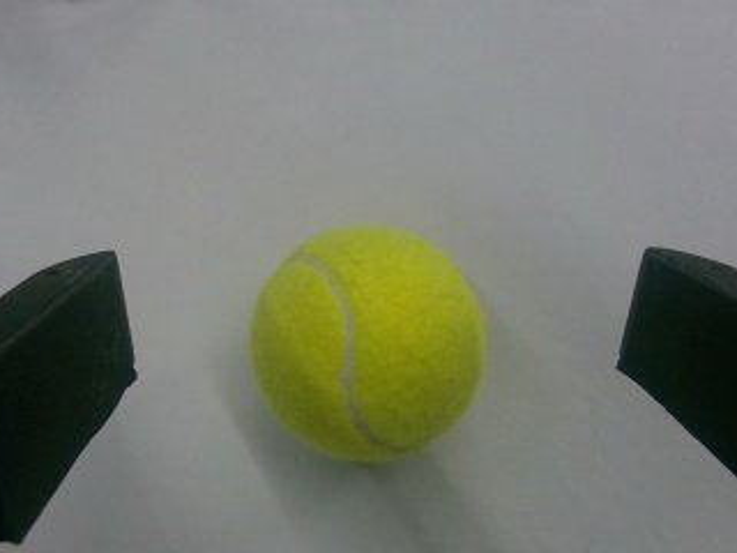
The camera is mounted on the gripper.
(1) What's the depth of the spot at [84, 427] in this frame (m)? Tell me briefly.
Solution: Maybe 0.07 m.
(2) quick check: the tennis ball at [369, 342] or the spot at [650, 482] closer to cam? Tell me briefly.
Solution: The tennis ball at [369, 342] is closest.
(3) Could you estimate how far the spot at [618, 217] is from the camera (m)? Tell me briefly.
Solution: That's 0.22 m.
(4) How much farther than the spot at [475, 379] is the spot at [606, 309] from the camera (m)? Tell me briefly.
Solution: Looks like 0.06 m.
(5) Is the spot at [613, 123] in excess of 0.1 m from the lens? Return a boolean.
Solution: true
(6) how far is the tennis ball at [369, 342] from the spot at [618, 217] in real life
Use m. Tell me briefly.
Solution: Looks like 0.15 m.
